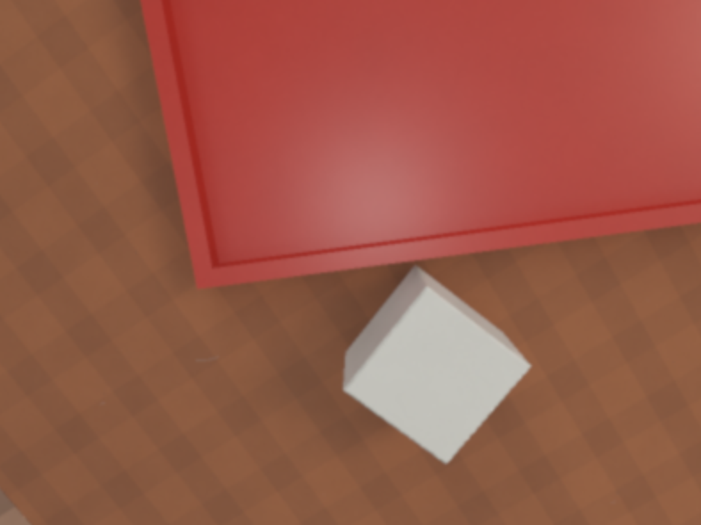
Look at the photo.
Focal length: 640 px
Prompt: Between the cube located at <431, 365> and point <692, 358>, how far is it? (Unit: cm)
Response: roughly 12.8 cm

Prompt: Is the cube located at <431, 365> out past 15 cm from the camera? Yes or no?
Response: yes

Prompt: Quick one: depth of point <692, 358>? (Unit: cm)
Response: roughly 26.9 cm

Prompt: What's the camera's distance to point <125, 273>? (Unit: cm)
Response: roughly 26.6 cm

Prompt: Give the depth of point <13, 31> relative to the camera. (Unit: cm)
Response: roughly 25.3 cm

